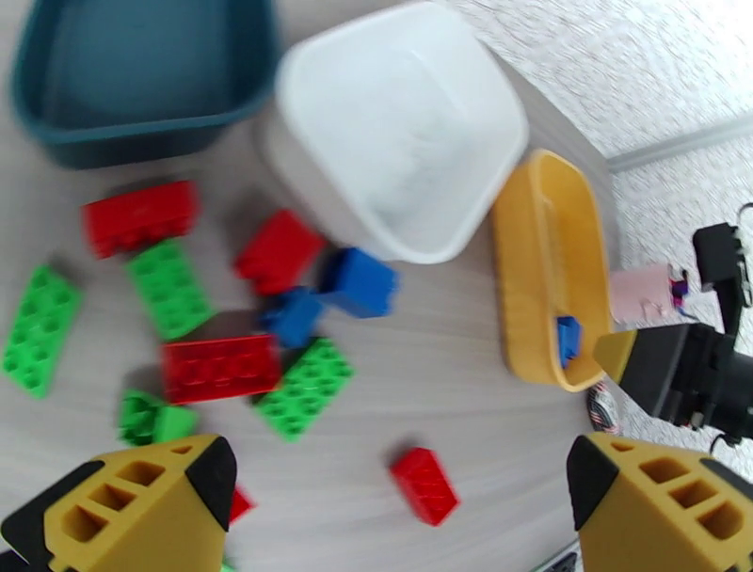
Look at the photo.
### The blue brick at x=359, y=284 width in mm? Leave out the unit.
45

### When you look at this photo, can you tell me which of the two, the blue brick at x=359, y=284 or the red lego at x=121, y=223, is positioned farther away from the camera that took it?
blue brick

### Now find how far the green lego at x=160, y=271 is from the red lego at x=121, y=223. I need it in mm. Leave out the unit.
34

